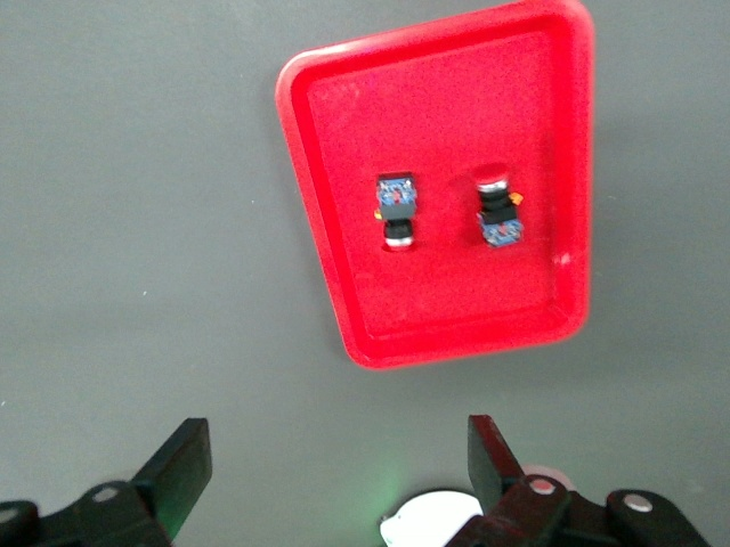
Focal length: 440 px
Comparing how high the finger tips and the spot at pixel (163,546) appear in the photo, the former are higher.
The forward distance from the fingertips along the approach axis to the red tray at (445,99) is 25.2 cm.
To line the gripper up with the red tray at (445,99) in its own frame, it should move 7.9 cm to the right and 20.2 cm up.
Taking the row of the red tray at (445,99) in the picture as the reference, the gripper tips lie below it.
